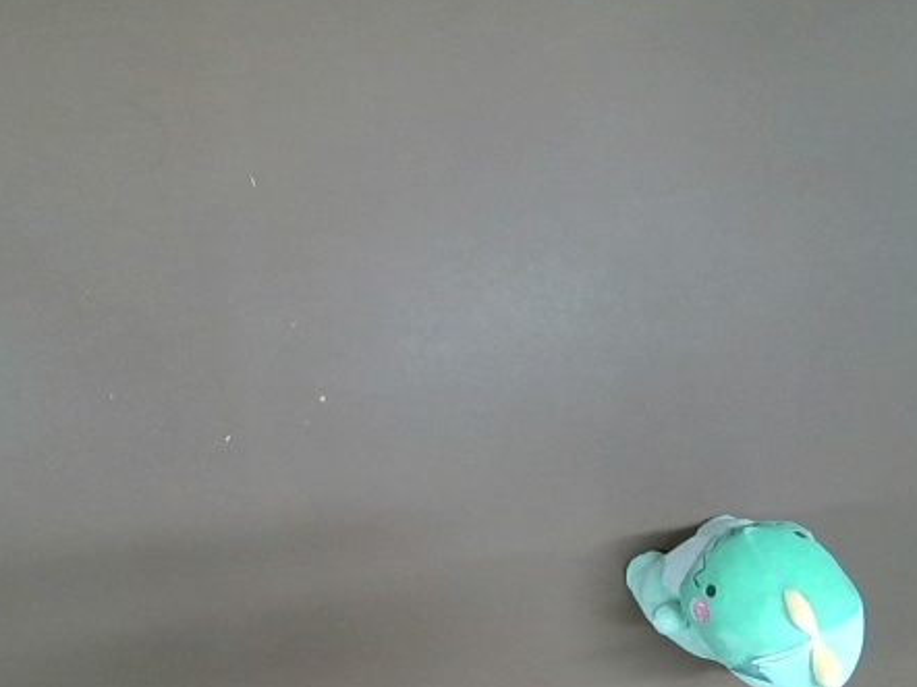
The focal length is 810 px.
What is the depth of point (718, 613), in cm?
49.7
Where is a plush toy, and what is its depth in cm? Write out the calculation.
Pixel: (752, 596)
Edges: (719, 661), (795, 525)
Size in the image = sqrt((795 - 719)^2 + (661 - 525)^2) = 156 px
Physical size: about 9.8 cm
Depth = focal length * physical size / size in the image = 810 * 9.8 / 156 = 50.9 cm
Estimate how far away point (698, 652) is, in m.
0.57
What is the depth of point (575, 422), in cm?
64.4
